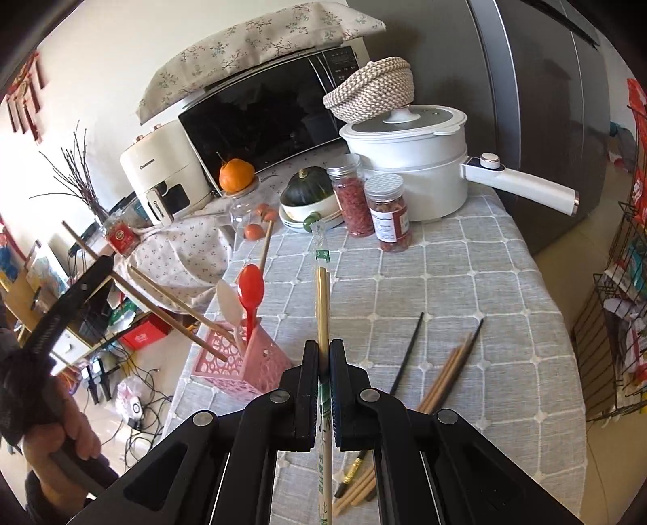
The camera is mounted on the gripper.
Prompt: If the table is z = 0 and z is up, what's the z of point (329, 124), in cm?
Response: ~16.0 centimeters.

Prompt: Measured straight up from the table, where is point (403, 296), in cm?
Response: ~0.0 centimeters.

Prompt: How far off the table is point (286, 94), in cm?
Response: ~27.4 centimeters.

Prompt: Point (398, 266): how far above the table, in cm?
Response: ~0.0 centimeters.

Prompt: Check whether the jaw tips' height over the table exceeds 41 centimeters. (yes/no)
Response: No.

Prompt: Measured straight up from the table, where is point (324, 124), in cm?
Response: ~16.4 centimeters.

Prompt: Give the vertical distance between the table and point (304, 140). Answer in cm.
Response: ~14.5 centimeters.

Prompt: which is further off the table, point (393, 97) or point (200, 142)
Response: Point (200, 142).

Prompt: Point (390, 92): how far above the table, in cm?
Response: ~23.3 centimeters.

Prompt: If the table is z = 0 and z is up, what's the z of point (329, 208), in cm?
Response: ~5.6 centimeters.

